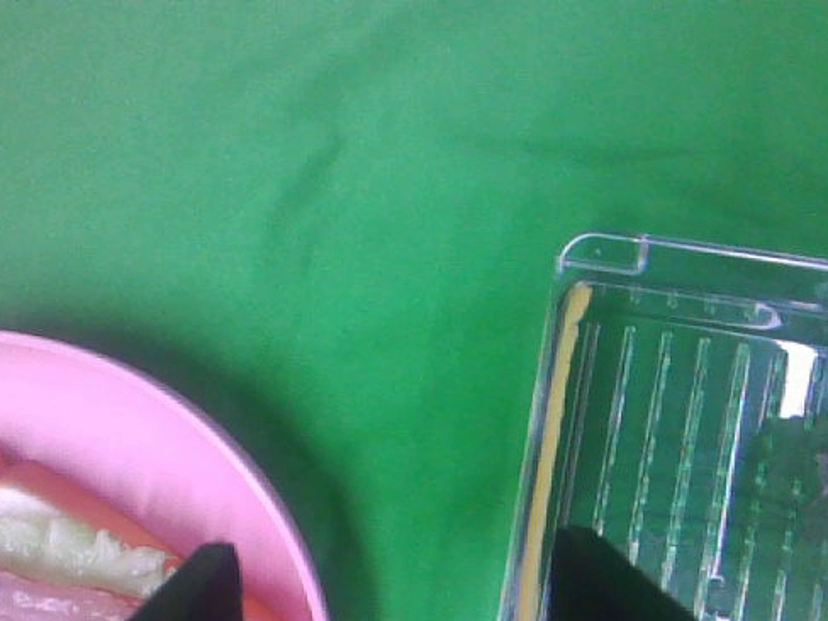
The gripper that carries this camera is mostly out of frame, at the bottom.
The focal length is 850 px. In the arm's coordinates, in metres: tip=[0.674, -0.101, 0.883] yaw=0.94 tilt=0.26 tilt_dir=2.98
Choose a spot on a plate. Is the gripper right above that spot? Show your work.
Plate: pixel (67, 408)
Spot straight below the gripper: (427, 416)
Gap right in the picture ≈ -0.113 m
Gap up in the picture ≈ 0.002 m
Picture right, in the arm's axes = (cos(yaw), sin(yaw)) = (cos(0.94), sin(0.94)) = (0.590, 0.808)
Picture up, in the arm's axes = (-sin(yaw), cos(yaw)) = (-0.808, 0.590)
Move = gap right × picture right + gap up × picture up = -0.113 × (0.590, 0.808) + 0.002 × (-0.808, 0.590) = (-0.068, -0.090) m
Goal = tip + move = (0.674, -0.101) + (-0.068, -0.090) = (0.606, -0.191) m
Length of the move = √((-0.068)² + (-0.090)²) = 0.113 m
Lined up (within 0.02 m)? 0.113 ≥ 0.02, so no
